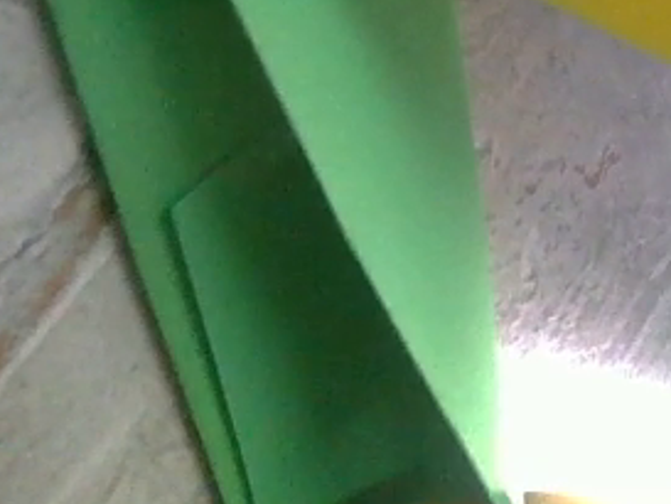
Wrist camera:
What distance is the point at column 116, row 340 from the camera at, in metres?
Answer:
~0.069 metres
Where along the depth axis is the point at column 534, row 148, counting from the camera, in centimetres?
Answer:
~11.6 centimetres
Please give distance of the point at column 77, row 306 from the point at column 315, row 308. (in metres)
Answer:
~0.020 metres
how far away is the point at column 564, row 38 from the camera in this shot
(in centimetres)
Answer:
~11.7 centimetres
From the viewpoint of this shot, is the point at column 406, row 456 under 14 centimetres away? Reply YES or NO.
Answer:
YES
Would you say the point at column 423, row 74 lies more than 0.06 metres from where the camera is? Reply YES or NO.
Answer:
YES
